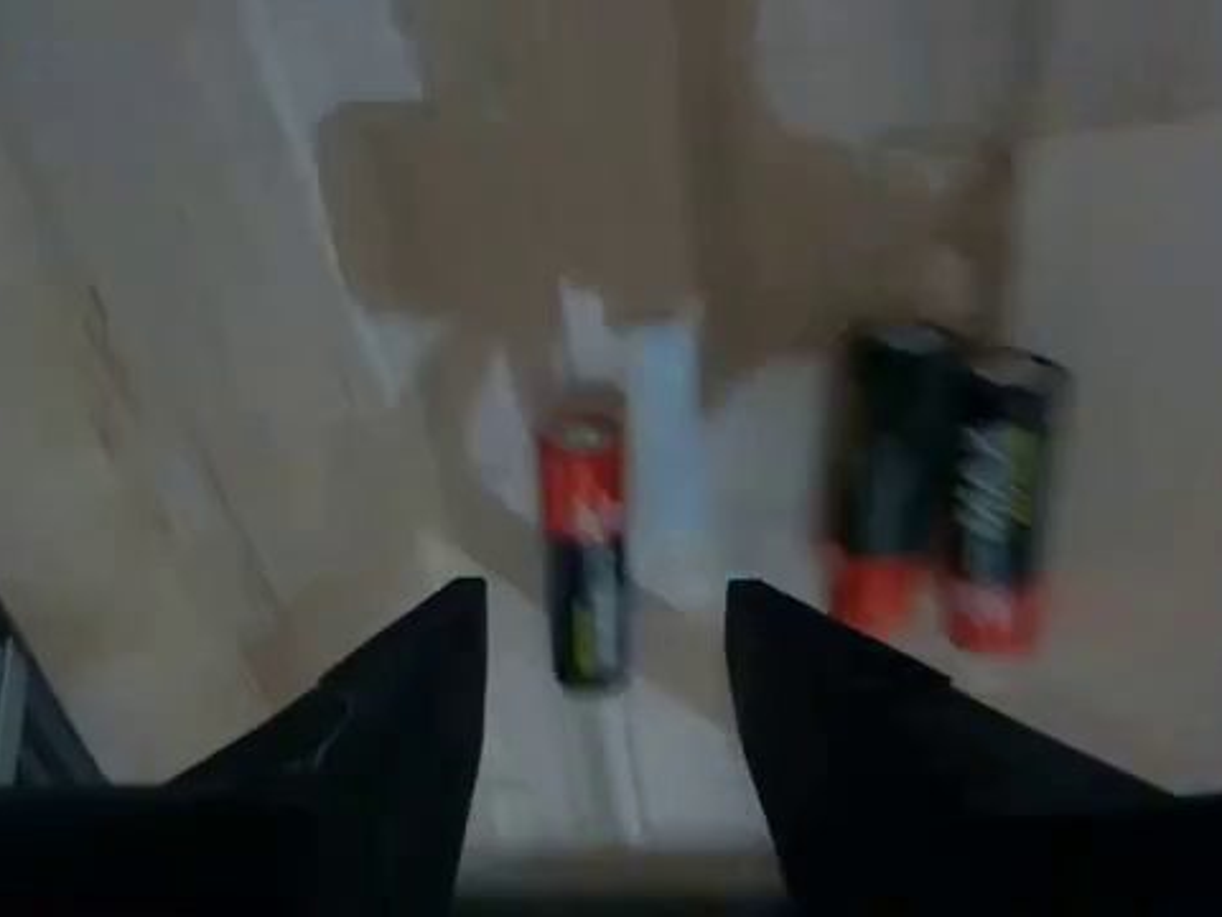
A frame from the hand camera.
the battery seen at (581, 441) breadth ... 0.012m.
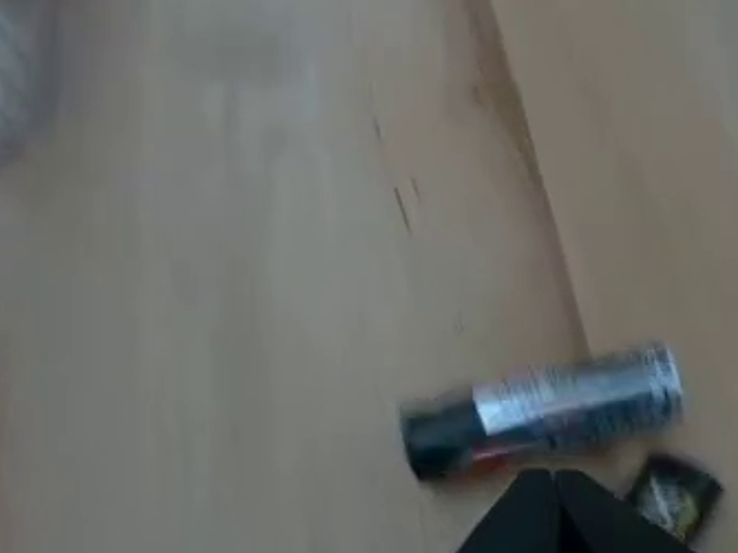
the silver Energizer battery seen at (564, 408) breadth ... 0.014m.
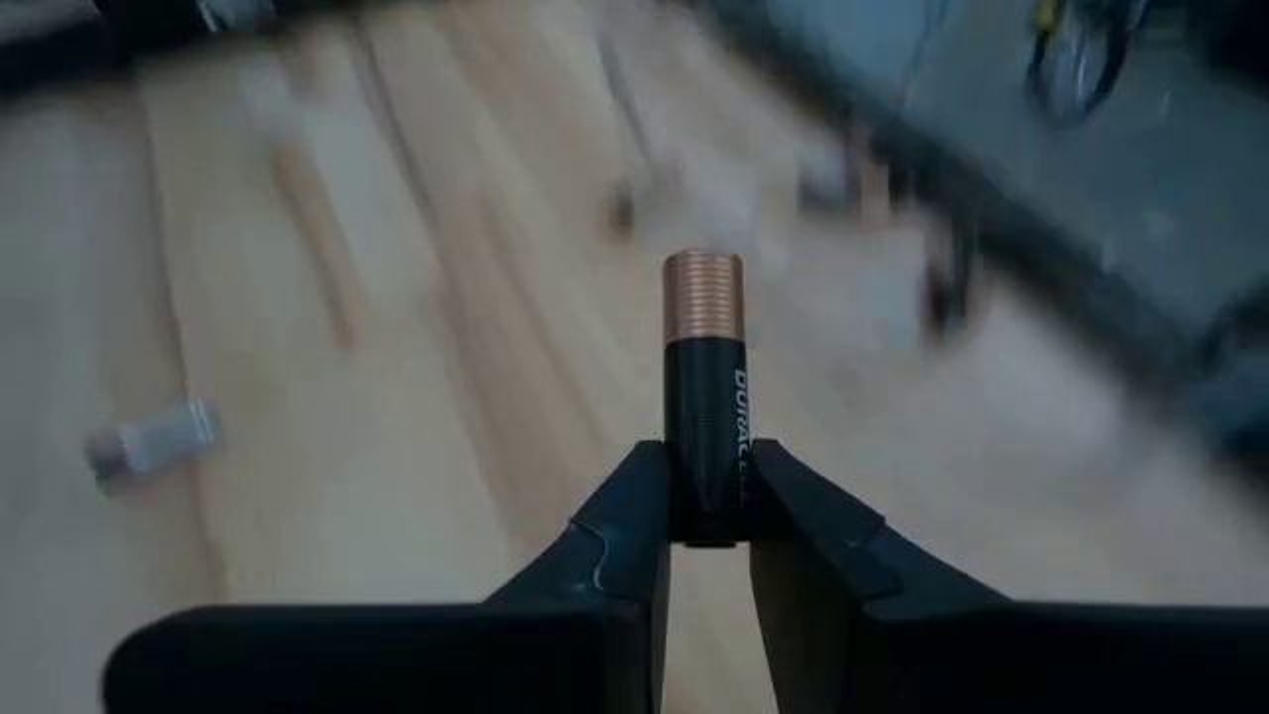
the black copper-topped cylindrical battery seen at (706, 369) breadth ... 0.013m.
